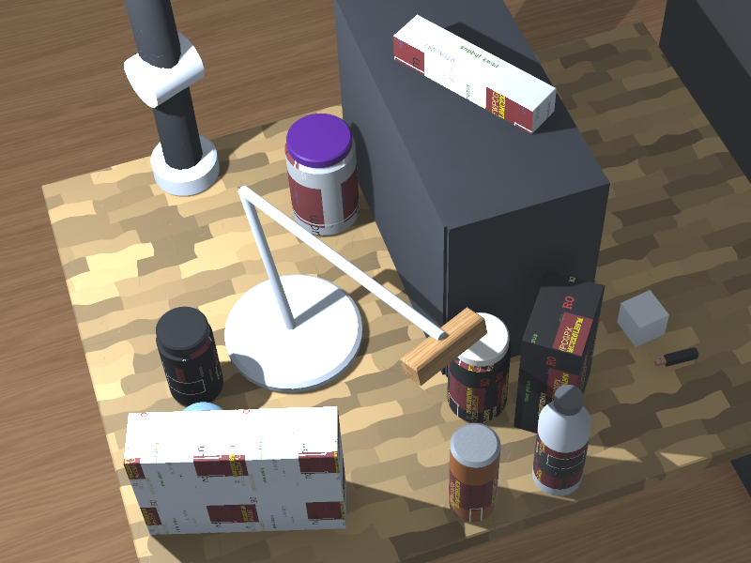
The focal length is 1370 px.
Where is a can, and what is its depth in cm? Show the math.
Pixel: (473, 472)
Edges: (450, 472), (498, 473)
Size in the image = √((498 - 450)² + (473 - 472)²) = 48 px
Actual size ≈ 5.0 cm
Depth = focal length × actual size / size in the image = 1370 × 5.0 / 48 = 142.7 cm
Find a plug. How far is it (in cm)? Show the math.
Pixel: (677, 357)
Edges: (654, 363), (698, 352)
Size in the image = √((698 - 654)² + (363 - 352)²) = 45 px
Actual size ≈ 5.4 cm
Depth = focal length × actual size / size in the image = 1370 × 5.4 / 45 = 164.4 cm
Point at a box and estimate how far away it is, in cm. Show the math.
Pixel: (237, 469)
Edges: (128, 474), (344, 467)
Size in the image = √((344 - 128)² + (474 - 467)²) = 216 px
Actual size ≈ 22.2 cm
Depth = focal length × actual size / size in the image = 1370 × 22.2 / 216 = 140.8 cm
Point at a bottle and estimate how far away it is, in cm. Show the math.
Pixel: (561, 442)
Edges: (536, 436), (588, 444)
Size in the image = √((588 - 536)² + (444 - 436)²) = 53 px
Actual size ≈ 5.5 cm
Depth = focal length × actual size / size in the image = 1370 × 5.5 / 53 = 142.2 cm
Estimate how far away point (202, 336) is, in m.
1.523
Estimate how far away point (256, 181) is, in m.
1.819
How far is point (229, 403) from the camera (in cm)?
161.7
